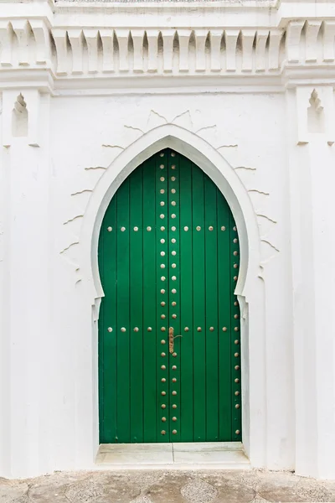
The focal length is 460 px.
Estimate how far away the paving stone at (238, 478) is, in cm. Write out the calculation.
Opposite edges: (222, 474), (259, 481)
Real size ≈ 28.0 cm
Size in the image = √((259 - 222)² + (481 - 474)²) = 38 px
Distance from the camera = focal length · real size / size in the image = 460 · 28.0 / 38 = 338.9 cm
